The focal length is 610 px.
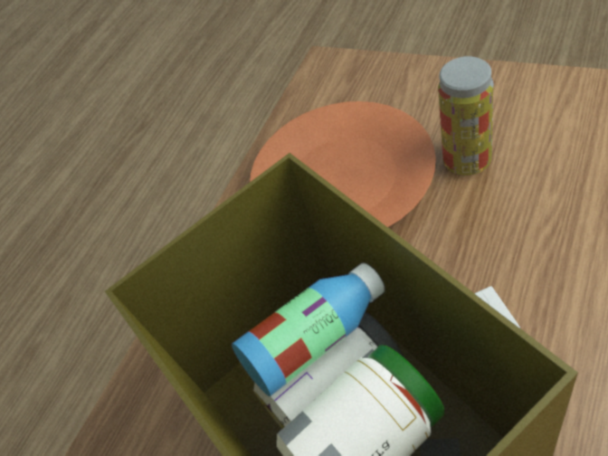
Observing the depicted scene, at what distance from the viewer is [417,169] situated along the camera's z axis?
0.777 meters

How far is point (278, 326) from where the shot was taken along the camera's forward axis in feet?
1.518

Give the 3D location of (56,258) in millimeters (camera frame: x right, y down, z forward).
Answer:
(-713, 87, 1763)

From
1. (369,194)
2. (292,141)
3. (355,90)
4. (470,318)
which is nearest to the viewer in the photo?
(470,318)

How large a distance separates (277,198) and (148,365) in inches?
11.06

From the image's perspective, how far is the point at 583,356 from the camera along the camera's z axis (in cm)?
60.2

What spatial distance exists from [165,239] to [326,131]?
96.0cm

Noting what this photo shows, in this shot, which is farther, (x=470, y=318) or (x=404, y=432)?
(x=470, y=318)

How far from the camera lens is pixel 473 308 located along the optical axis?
43.3 centimetres

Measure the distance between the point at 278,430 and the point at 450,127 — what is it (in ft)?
1.283

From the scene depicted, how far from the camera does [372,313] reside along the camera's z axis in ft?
2.176

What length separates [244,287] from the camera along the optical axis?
613mm

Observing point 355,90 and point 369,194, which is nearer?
point 369,194

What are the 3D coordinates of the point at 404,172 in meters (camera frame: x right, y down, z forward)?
(0.131, -0.072, 0.789)

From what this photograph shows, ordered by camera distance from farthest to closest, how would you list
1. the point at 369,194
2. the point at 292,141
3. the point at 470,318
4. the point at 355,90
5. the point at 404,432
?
the point at 355,90, the point at 292,141, the point at 369,194, the point at 470,318, the point at 404,432

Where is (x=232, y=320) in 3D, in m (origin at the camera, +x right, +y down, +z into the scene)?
(-0.073, 0.096, 0.631)

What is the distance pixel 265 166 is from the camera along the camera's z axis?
83.8 cm

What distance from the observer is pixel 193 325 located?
0.594 meters

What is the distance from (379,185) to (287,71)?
135.1 centimetres

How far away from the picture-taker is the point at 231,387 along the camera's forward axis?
2.186ft

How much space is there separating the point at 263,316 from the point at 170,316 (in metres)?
0.126

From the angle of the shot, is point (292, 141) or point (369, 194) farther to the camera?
point (292, 141)

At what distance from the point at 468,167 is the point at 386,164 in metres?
0.109
